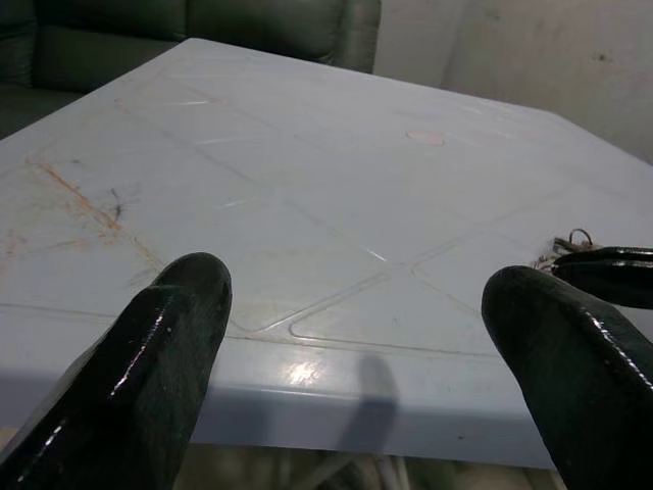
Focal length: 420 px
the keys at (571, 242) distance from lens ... 346 mm
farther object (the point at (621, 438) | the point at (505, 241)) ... the point at (505, 241)
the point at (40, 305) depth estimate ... 200 mm
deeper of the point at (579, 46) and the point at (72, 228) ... the point at (579, 46)
